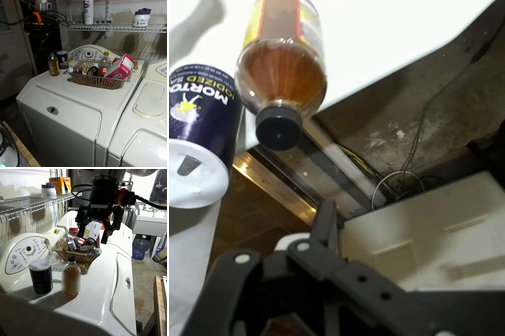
Using depth, how far is the bottle at pixel (280, 77) from the point at (361, 263)?
6.5 inches
What's the z-distance of the point at (326, 319) from the camera?
3.9 inches
Which has the larger distance to the camera, the bottle at pixel (280, 77) or the point at (456, 187)?
the point at (456, 187)
Depth comparison between the point at (380, 92) and the point at (361, 263): which is farther?
the point at (380, 92)
How far is the point at (408, 173) from where the picture was taken?
65.4 inches
From where the camera stands, is the point at (192, 29) or the point at (307, 68) closer?
the point at (307, 68)
